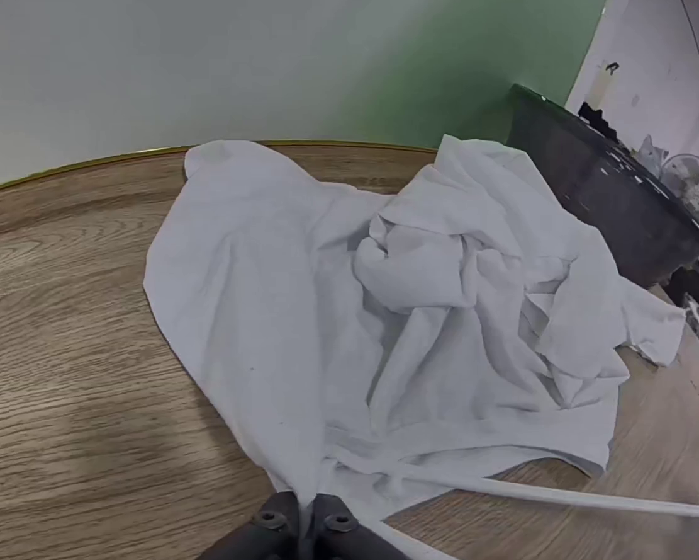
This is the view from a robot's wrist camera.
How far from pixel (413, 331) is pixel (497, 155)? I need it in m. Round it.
0.19 metres
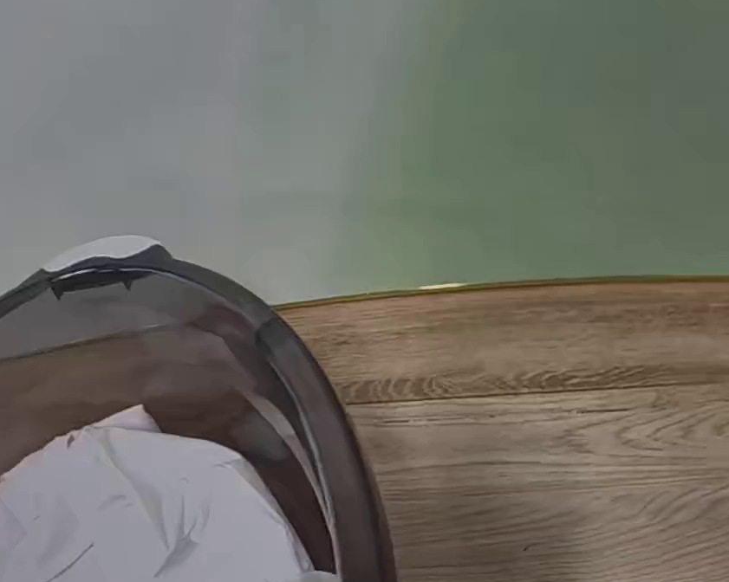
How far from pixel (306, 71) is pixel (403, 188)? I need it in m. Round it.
0.11 metres
